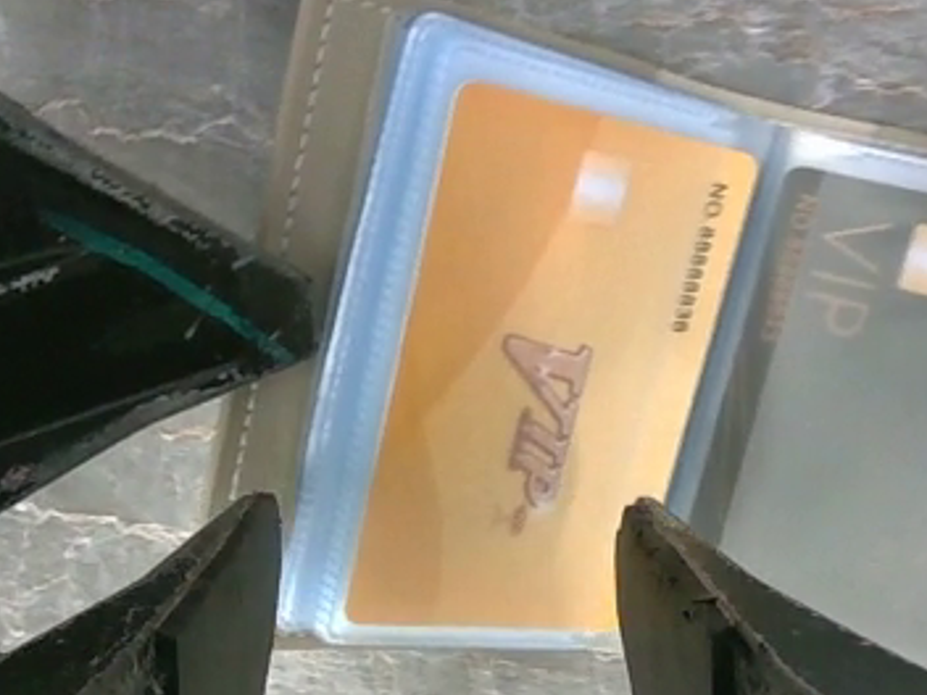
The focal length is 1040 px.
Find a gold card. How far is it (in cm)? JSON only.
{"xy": [583, 227], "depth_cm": 15.8}
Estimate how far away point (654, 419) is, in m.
0.17
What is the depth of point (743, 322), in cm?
18.3
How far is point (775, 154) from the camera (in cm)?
17.7
